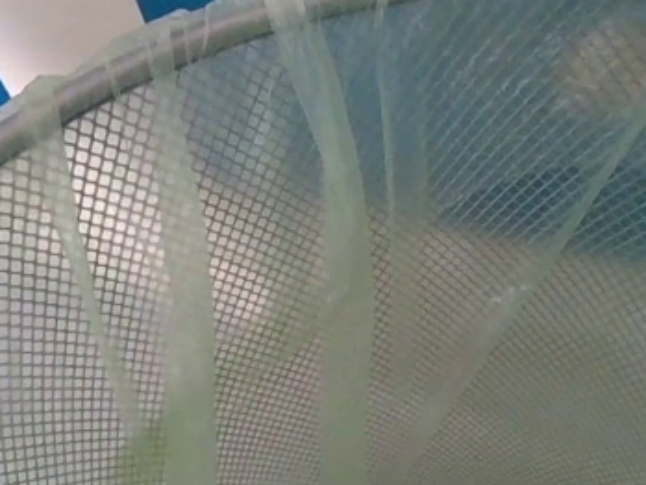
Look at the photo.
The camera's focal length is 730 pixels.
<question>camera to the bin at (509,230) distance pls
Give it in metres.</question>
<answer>0.208</answer>
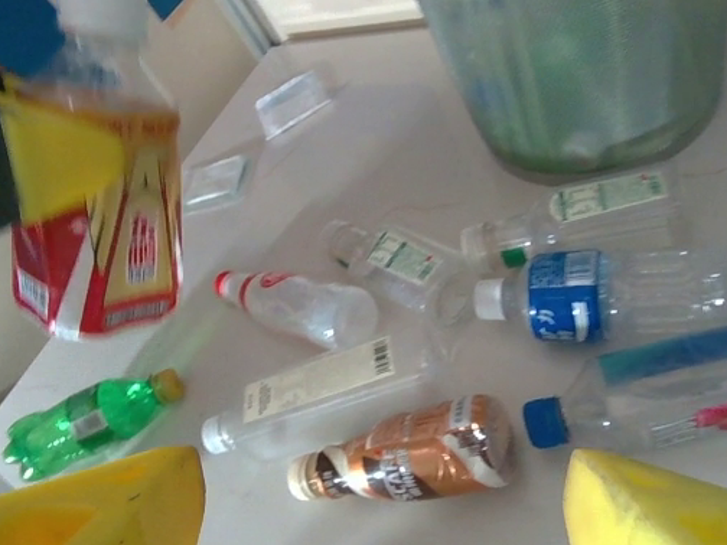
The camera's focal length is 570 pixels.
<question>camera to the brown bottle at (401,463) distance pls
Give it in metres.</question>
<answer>0.356</answer>
